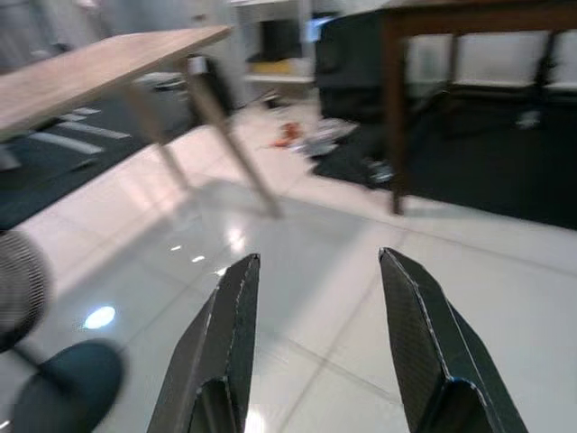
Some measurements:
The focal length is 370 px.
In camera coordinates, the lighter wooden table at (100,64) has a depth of 89.2 centimetres.
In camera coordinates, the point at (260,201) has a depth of 138.5 centimetres.
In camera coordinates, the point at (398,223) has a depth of 116.8 centimetres.
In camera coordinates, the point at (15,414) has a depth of 86.0 centimetres.
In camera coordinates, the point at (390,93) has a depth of 93.9 centimetres.
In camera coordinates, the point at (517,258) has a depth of 97.8 centimetres.
